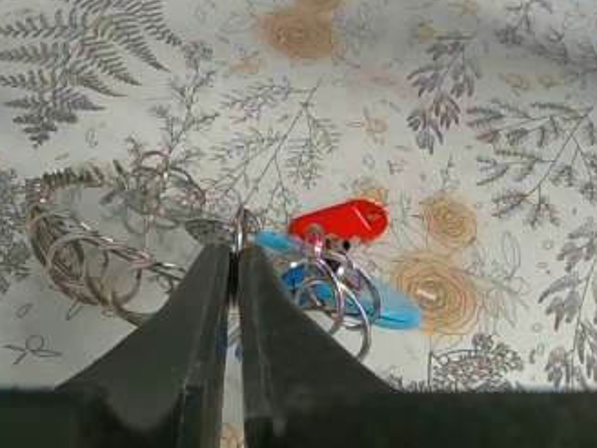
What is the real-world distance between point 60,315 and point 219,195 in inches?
3.52

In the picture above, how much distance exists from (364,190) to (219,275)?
225 mm

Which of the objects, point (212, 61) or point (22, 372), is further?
point (212, 61)

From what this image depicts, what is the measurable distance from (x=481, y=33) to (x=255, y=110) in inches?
6.37

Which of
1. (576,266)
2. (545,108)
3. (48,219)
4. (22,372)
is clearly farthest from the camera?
(545,108)

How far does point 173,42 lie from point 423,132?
142 mm

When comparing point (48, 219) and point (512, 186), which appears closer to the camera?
point (48, 219)

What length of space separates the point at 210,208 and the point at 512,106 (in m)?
0.19

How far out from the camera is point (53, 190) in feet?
1.01

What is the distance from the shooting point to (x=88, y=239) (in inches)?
11.23

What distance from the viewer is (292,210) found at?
32.8 cm

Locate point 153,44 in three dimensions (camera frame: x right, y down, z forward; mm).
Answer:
(-79, -97, 374)

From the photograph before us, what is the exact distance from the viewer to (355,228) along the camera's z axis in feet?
1.06

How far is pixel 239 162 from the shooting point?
13.32 inches

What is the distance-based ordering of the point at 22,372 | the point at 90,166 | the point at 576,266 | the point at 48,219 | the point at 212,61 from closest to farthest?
the point at 22,372, the point at 48,219, the point at 90,166, the point at 576,266, the point at 212,61

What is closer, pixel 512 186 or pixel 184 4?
pixel 512 186

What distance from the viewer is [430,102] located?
0.39 meters

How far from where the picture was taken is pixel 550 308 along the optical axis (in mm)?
325

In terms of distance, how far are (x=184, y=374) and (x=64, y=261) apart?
0.722 feet

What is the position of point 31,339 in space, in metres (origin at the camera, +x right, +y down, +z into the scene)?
(-0.103, 0.044, 0.269)

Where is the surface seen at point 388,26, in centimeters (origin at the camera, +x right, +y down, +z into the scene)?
(5.3, -11.8, 42.0)

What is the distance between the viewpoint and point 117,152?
328 millimetres

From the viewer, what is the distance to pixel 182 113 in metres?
0.35
